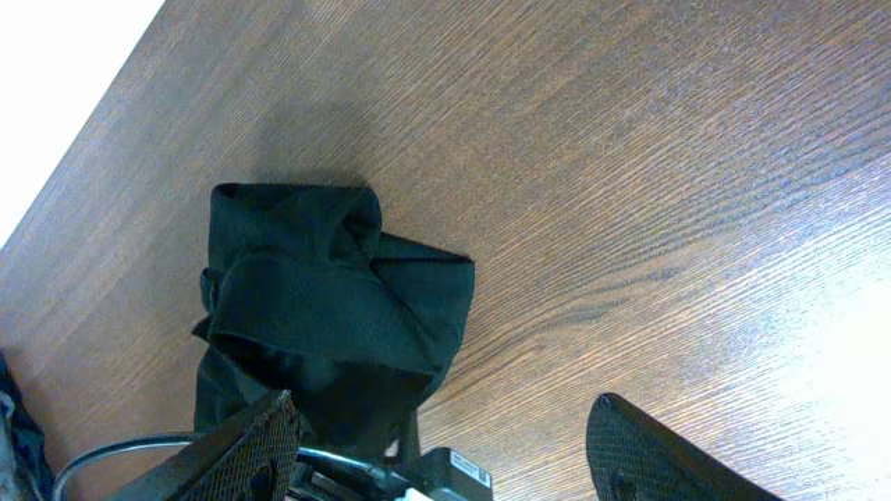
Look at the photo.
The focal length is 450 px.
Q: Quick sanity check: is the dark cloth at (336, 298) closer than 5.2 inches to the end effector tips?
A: no
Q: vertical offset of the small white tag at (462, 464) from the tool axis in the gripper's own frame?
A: down by 5.0 inches
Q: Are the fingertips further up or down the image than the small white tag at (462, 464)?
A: up
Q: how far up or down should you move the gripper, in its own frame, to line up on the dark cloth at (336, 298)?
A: down by 3.4 inches
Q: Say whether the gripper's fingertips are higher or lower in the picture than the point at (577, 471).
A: higher
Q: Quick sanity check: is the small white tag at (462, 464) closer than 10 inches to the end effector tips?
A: yes
